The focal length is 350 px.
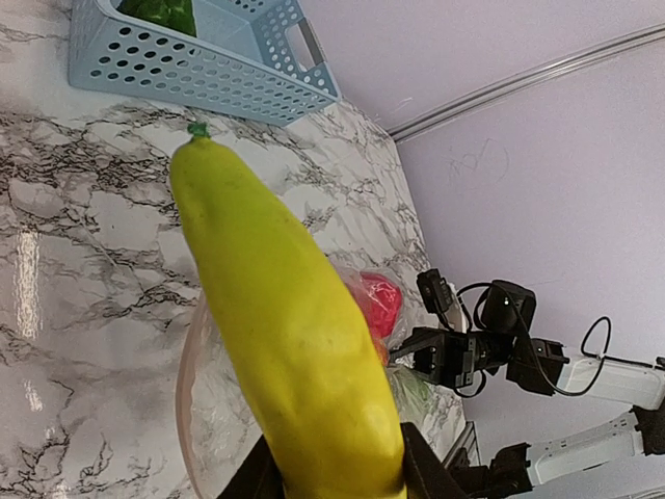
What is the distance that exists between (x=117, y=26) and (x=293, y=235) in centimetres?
20.1

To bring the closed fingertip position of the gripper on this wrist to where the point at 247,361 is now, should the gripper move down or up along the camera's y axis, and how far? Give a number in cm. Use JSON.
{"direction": "up", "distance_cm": 3.1}

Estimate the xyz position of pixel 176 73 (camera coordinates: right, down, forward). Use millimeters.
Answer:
(-128, -144, 230)

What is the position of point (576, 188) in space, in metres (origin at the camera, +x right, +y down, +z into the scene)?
(0.515, -0.146, 0.632)

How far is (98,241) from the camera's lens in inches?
7.52

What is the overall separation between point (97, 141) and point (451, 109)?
77.6cm

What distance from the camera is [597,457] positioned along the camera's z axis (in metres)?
0.367

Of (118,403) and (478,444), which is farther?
(478,444)

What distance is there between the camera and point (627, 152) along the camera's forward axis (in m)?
0.566

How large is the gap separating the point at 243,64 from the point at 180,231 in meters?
0.144

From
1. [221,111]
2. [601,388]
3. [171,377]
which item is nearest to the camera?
[171,377]

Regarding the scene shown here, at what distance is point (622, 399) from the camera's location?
350mm

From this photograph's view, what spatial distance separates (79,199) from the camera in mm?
185

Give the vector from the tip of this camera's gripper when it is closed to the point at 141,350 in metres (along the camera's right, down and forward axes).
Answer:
(-0.128, 0.008, 0.104)

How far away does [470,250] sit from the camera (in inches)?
29.77

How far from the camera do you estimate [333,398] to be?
67mm

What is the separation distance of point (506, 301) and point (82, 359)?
0.444m

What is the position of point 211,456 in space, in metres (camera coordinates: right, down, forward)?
(-0.090, 0.141, 0.208)

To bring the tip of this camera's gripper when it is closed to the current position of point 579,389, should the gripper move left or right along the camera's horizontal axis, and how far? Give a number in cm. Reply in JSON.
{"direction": "right", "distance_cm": 32.2}

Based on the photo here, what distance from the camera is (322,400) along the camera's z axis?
0.067 m

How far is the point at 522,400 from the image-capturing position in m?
0.662

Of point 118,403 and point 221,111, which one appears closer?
point 118,403

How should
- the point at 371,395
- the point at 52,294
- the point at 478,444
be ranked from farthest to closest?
the point at 478,444 > the point at 52,294 > the point at 371,395

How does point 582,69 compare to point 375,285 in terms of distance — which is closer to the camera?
point 375,285

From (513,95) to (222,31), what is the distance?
67.6cm

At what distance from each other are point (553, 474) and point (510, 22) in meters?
0.800

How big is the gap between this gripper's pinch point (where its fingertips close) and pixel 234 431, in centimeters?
17.9
